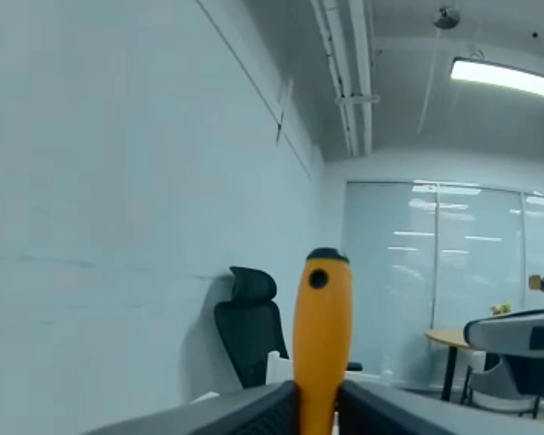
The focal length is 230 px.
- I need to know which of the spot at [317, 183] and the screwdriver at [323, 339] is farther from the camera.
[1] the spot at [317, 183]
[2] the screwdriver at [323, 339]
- [1] the spot at [317, 183]
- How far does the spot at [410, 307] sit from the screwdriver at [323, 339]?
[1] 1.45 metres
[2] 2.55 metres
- [2] 2.55 metres
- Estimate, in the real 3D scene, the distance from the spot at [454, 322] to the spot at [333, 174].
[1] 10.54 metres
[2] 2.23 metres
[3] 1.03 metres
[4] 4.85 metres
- [2] 2.23 metres
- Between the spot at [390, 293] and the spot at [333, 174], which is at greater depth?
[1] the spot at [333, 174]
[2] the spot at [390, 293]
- [1] the spot at [333, 174]
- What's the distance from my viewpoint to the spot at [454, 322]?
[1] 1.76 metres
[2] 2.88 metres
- [1] 1.76 metres
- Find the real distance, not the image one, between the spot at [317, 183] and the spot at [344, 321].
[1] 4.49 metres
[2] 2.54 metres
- [2] 2.54 metres
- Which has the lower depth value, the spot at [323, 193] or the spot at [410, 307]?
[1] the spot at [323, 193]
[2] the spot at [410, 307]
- [2] the spot at [410, 307]
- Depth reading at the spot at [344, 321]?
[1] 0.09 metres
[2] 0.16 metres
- [1] 0.09 metres
